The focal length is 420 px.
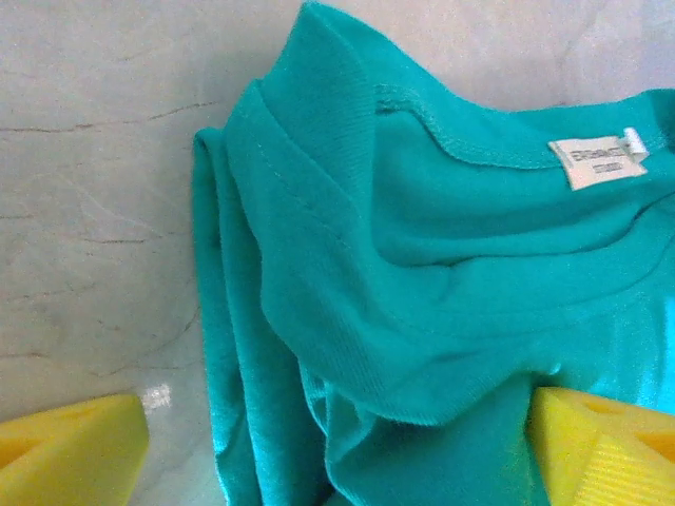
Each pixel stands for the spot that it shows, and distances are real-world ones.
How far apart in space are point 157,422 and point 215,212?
5.1 cm

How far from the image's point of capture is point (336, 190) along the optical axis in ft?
0.24

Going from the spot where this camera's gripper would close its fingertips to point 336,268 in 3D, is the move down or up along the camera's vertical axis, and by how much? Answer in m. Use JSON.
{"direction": "up", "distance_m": 0.033}

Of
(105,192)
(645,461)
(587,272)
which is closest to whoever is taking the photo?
(645,461)

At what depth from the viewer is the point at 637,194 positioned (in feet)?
0.46

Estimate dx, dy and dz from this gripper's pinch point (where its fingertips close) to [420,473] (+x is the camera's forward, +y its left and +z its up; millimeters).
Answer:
(-16, -16, -6)

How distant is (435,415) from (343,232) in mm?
37

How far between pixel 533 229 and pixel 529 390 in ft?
0.15

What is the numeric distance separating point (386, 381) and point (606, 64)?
0.21 metres

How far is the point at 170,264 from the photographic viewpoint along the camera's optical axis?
92mm

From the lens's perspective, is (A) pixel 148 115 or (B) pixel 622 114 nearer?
(A) pixel 148 115

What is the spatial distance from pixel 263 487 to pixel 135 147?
0.08m

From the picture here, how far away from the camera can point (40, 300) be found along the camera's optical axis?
3.07 inches

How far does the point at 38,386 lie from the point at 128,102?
0.06m

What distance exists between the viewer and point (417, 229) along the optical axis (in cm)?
9.4

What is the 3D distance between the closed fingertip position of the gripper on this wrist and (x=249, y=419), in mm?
19

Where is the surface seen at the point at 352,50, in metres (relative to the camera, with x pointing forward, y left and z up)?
(0.076, -0.004, 0.038)

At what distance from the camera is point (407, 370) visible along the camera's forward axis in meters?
0.08

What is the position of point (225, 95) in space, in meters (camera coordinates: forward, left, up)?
(0.093, 0.024, 0.036)

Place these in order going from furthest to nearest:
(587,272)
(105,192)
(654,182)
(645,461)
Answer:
(654,182)
(587,272)
(105,192)
(645,461)

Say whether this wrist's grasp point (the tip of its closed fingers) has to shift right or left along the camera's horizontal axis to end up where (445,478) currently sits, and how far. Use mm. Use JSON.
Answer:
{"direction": "right", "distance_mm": 20}

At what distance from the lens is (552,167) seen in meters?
0.12

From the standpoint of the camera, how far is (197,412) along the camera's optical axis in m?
0.10

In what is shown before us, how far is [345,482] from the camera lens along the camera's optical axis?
7.7 centimetres

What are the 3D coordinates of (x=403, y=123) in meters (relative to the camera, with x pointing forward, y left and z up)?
(0.088, -0.015, 0.028)

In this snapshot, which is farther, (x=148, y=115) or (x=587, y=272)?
(x=587, y=272)
